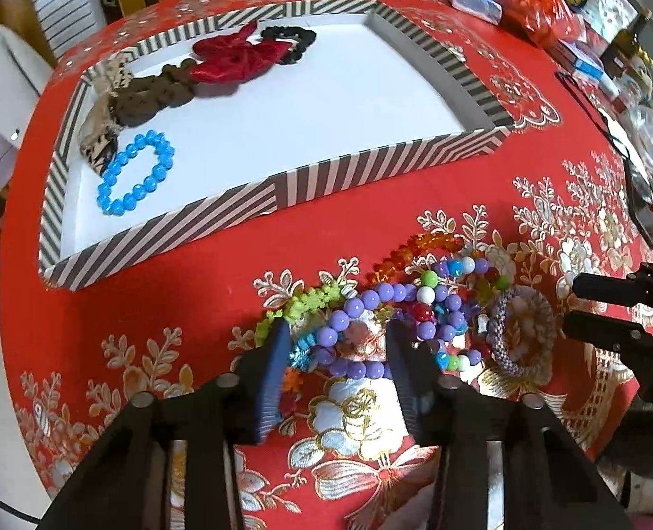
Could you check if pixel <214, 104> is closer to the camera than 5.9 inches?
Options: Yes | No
No

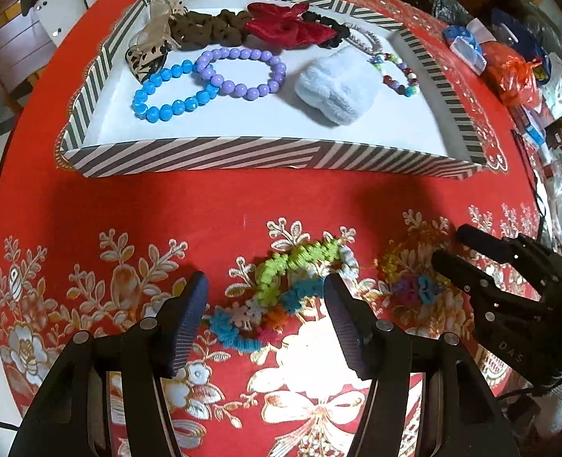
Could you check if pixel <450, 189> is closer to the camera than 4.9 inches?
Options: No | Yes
No

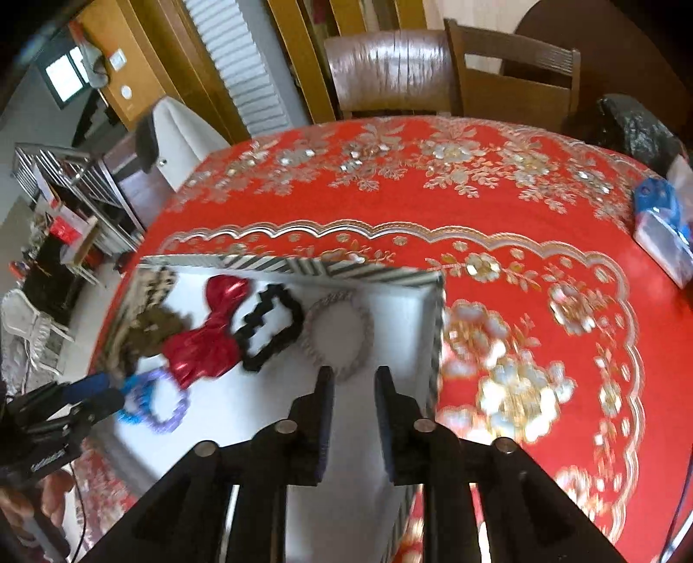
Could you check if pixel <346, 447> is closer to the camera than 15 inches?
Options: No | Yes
Yes

